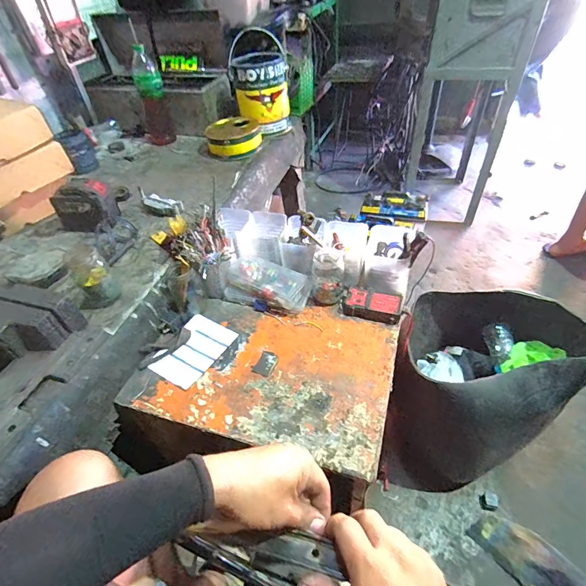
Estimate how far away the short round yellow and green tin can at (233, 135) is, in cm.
111.1
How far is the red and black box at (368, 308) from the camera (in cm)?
70.4
